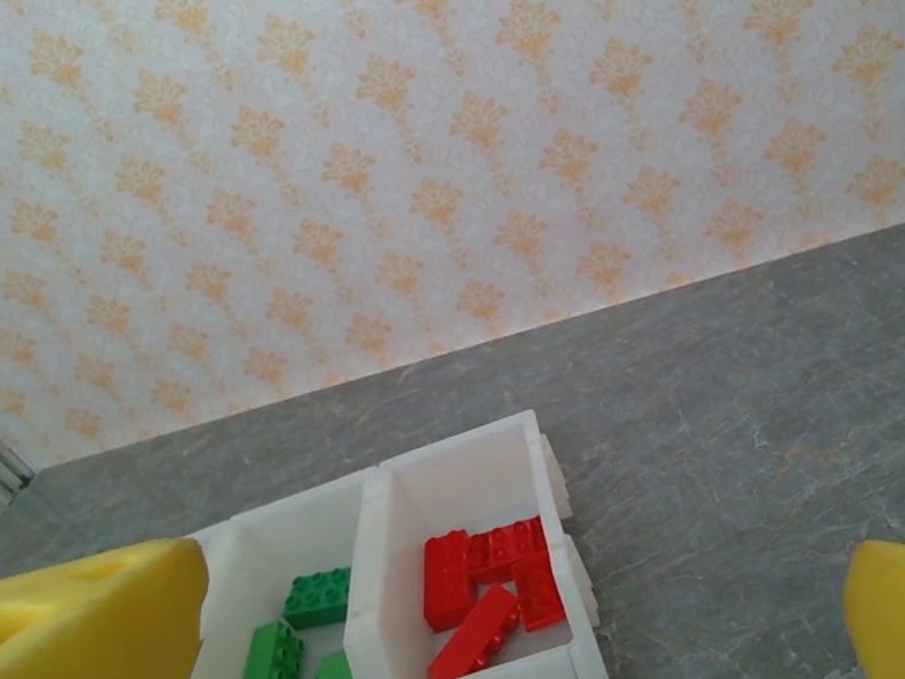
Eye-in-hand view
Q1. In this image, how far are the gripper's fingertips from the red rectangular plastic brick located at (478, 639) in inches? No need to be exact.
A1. 12 inches

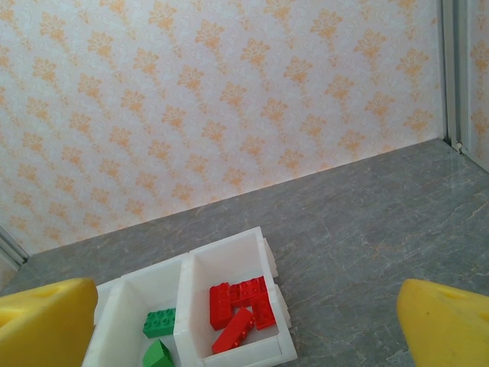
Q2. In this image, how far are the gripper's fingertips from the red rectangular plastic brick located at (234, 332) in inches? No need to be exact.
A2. 13 inches

